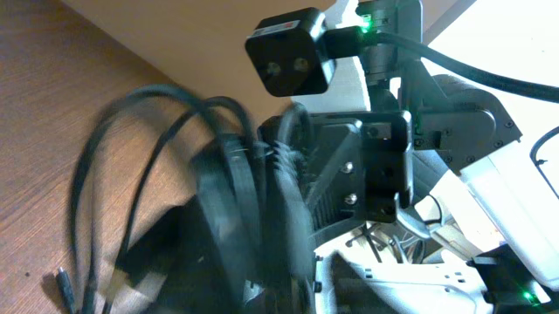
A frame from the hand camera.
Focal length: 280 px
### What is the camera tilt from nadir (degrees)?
Roughly 64°.

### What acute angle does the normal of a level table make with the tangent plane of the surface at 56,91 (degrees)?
Roughly 90°.

